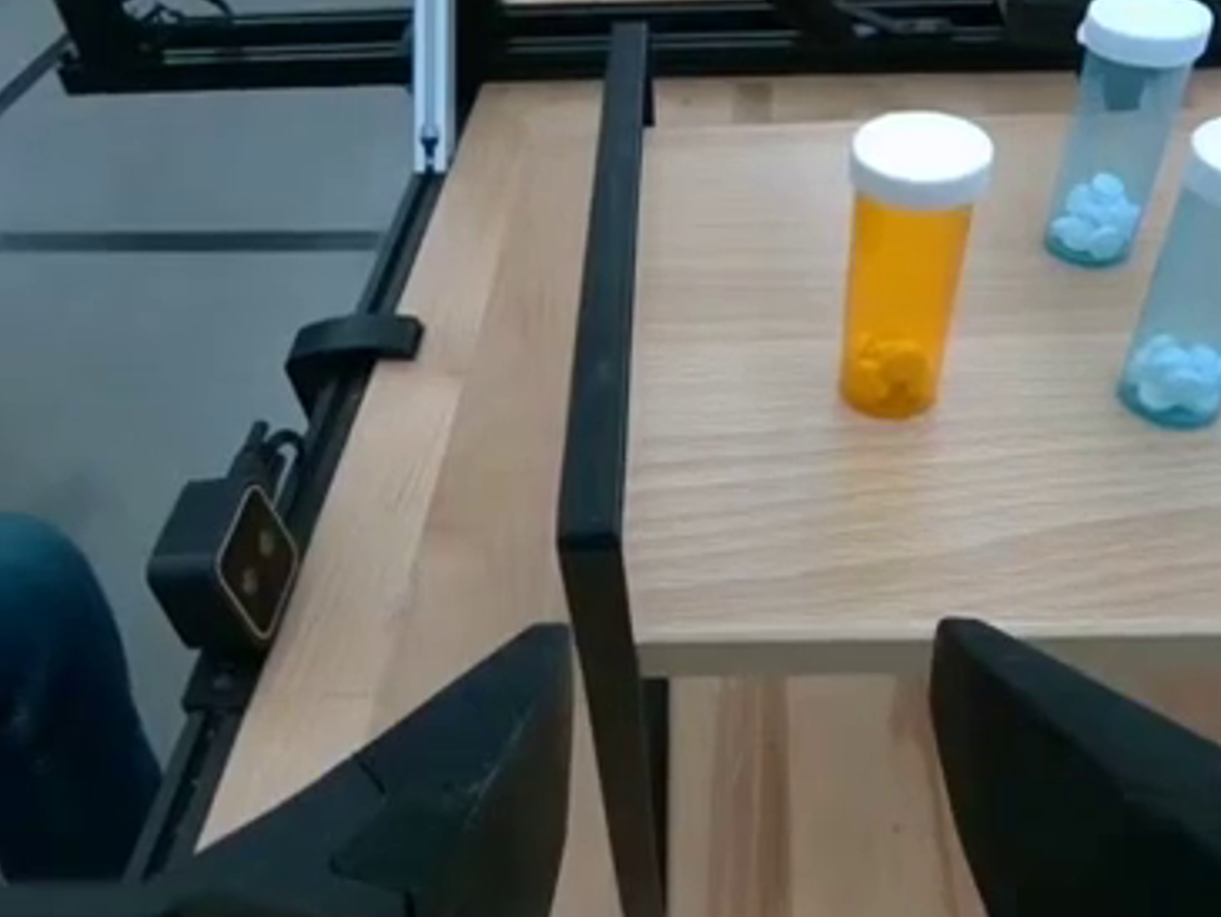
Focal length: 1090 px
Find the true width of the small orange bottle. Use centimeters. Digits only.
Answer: 2.2
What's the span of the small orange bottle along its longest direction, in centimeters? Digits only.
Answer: 6.4
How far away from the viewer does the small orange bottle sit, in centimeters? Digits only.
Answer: 20.4
